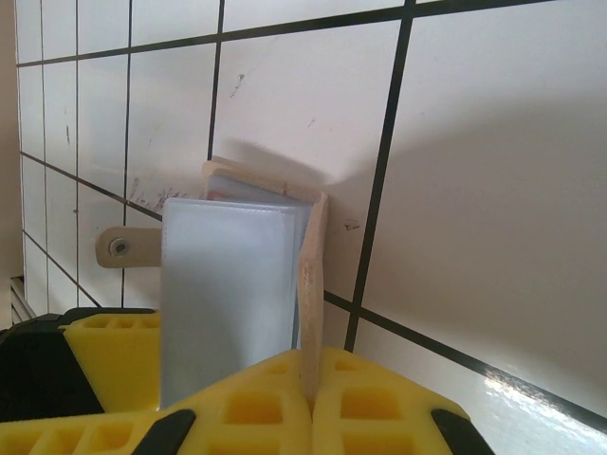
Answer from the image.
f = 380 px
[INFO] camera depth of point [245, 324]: 133 millimetres
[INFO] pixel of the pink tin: Pink tin not found
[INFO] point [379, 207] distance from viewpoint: 126 millimetres
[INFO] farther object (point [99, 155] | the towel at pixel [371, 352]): Towel not found
